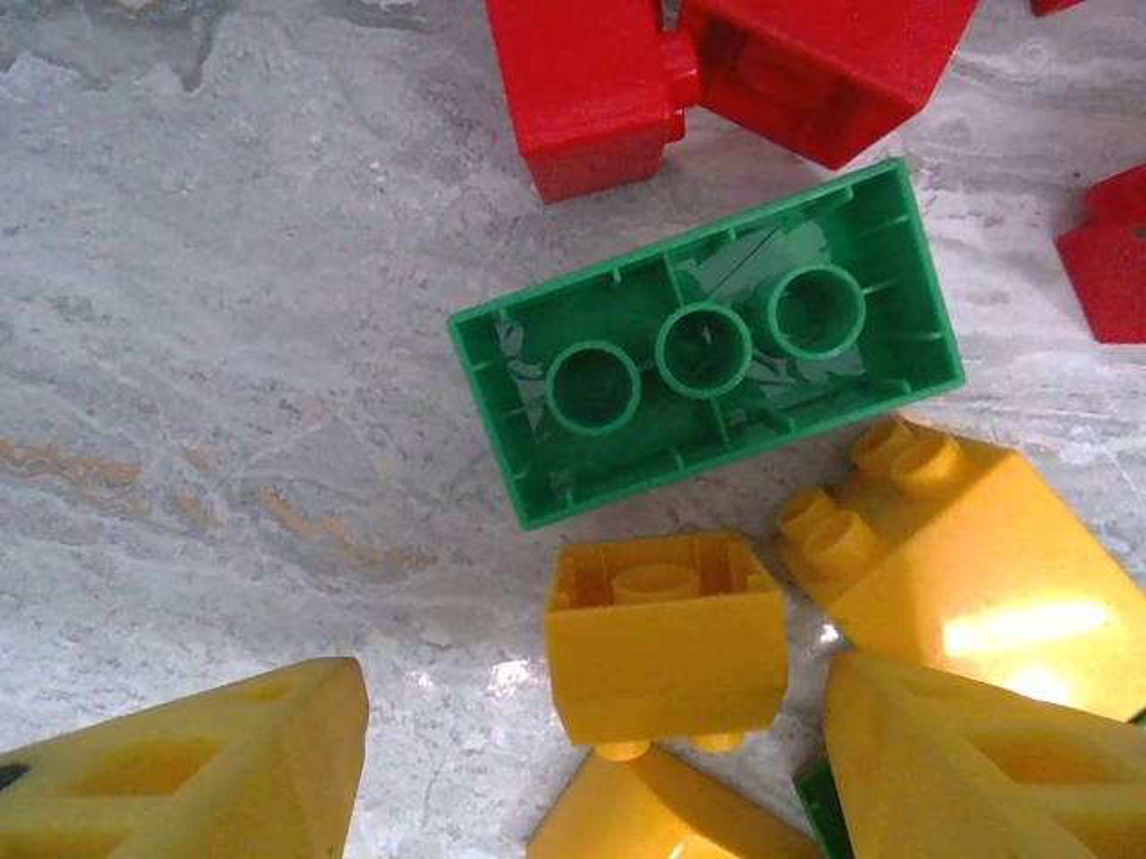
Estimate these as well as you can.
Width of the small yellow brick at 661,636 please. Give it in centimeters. 3.2
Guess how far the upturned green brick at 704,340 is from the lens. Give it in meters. 0.109
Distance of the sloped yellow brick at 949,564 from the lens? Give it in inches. 3.7
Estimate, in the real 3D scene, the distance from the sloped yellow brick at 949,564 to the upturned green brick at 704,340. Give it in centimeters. 4.7
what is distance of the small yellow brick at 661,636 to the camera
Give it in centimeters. 9.2
